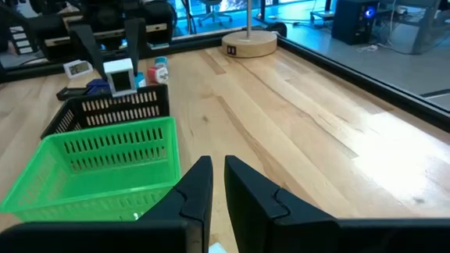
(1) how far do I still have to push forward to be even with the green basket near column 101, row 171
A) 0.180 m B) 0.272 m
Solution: A
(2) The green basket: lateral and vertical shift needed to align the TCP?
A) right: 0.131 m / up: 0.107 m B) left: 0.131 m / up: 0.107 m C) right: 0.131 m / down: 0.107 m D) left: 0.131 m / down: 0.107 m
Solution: D
